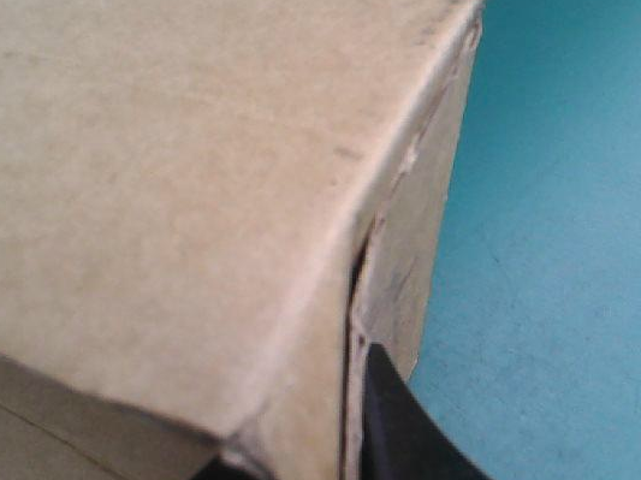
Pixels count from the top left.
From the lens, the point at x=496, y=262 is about 283 millimetres away.
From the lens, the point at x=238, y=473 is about 74 millimetres away.
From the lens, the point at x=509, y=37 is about 337 millimetres away.
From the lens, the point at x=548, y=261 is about 281 millimetres away.
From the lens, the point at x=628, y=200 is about 289 millimetres away.
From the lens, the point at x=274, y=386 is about 72 millimetres away.
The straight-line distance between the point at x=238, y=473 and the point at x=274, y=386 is 12 millimetres.
